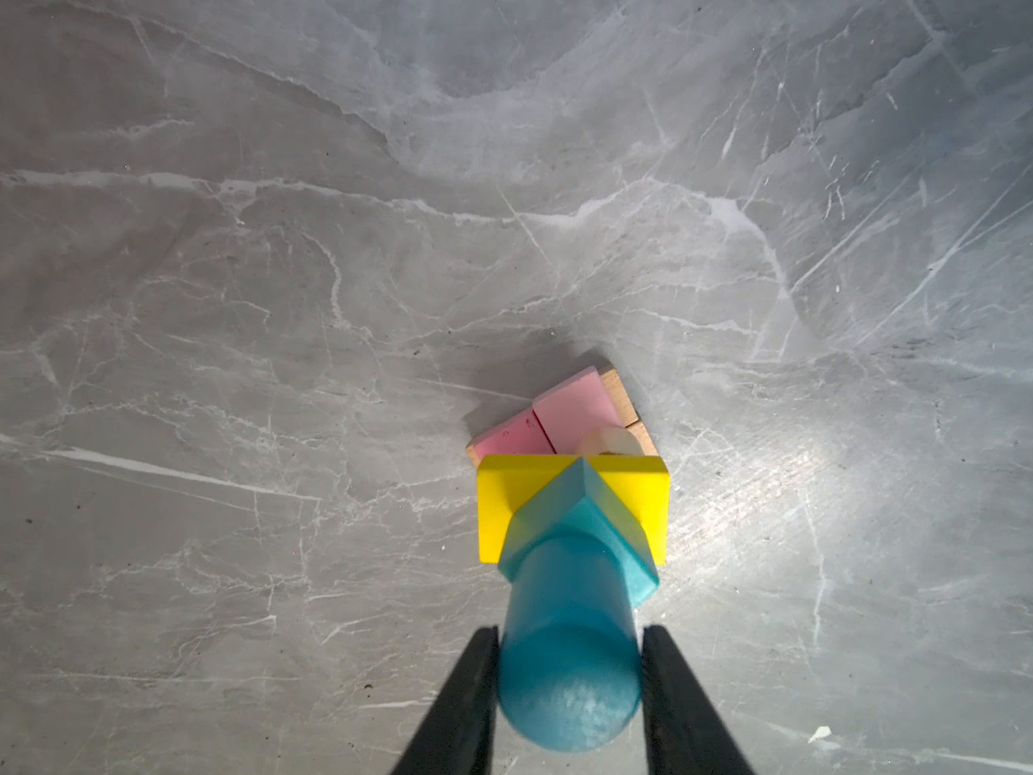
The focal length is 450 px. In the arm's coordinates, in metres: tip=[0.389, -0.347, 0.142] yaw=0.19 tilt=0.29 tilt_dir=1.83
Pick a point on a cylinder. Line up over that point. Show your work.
Cylinder: at (571, 659)
Going straight down, the gripper lands at: (567, 657)
Error right in the picture ≈ 0.002 m
Error up in the picture ≈ 0.008 m
Picture right, in the arm's axes = (cos(yaw), sin(yaw)) = (cos(0.19), sin(0.19)) = (0.982, 0.189)
Picture up, in the arm's axes = (-sin(yaw), cos(yaw)) = (-0.189, 0.982)
Move = error right × picture right + error up × picture up = 0.002 × (0.982, 0.189) + 0.008 × (-0.189, 0.982) = (0.000, 0.008) m
Goal = tip + move = (0.389, -0.347) + (0.000, 0.008) = (0.389, -0.339) m
Distance to move = √(0.000² + 0.008²) = 0.008 m
Lined up before the move (within 0.02 m)? 0.008 < 0.02, so yes
